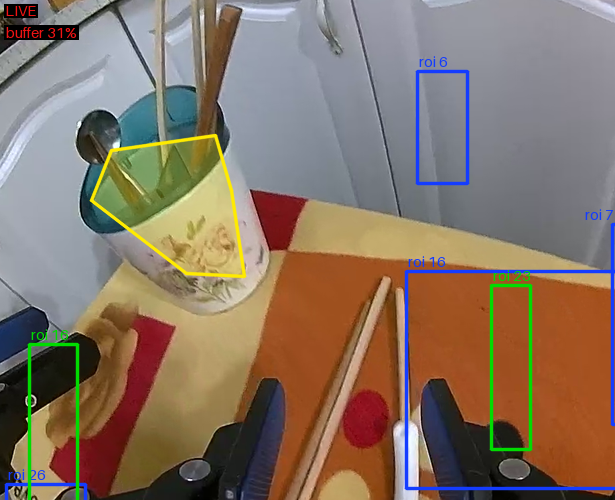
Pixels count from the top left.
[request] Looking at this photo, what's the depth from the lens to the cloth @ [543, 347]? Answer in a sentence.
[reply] It's roughly 8.6 inches from the lens.
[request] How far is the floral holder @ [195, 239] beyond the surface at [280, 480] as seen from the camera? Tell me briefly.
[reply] 1.6 inches, approximately.
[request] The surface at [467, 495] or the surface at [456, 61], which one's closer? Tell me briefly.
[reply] The surface at [467, 495], by the look of it.
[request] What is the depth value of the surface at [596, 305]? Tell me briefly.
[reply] Somewhere near 8.7 inches.
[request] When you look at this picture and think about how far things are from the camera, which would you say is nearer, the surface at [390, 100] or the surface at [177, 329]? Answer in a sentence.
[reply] It looks like the surface at [177, 329] is nearer.
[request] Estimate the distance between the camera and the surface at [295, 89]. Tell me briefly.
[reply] 24.7 inches, roughly.
